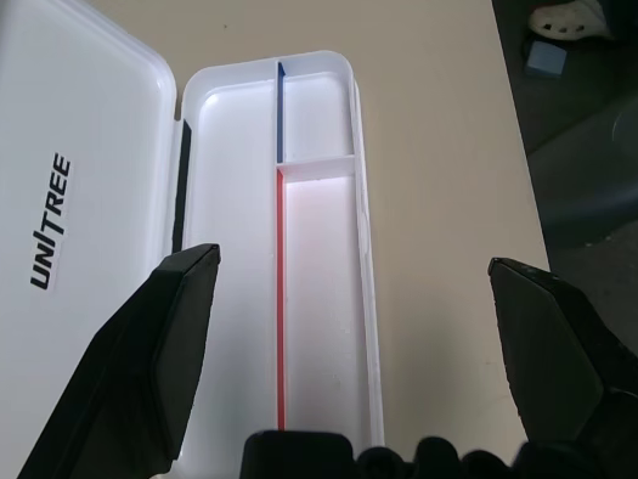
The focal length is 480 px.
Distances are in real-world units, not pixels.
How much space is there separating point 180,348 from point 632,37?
126.2cm

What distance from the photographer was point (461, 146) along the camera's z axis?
220 mm

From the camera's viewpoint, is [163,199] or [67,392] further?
[163,199]

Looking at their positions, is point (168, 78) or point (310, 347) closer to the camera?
point (310, 347)

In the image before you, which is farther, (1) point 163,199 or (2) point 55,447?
(1) point 163,199

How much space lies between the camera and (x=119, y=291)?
0.638 ft

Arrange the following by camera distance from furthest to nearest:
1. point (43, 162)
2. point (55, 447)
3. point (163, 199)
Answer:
1. point (163, 199)
2. point (43, 162)
3. point (55, 447)

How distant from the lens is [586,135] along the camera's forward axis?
37.7cm

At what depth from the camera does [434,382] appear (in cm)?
18.4

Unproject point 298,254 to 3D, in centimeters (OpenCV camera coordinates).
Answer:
(-0.9, 0.7, 21.1)

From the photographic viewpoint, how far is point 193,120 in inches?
9.60

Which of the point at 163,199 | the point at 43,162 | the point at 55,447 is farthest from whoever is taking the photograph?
the point at 163,199

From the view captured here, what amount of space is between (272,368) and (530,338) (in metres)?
0.117

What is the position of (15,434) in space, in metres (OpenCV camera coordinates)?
(-0.097, 0.062, 0.151)

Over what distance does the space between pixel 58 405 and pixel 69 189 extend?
0.455 ft

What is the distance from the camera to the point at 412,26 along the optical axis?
0.251 m

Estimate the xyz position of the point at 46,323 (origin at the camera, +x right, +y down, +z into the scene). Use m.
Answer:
(-0.096, 0.030, 0.168)

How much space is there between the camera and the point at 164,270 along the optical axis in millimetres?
101

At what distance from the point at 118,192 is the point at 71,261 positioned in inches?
1.52

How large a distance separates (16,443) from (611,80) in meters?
1.251

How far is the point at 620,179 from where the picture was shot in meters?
0.354

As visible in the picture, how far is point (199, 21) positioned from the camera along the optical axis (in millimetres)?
281

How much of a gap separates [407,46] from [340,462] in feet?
0.748
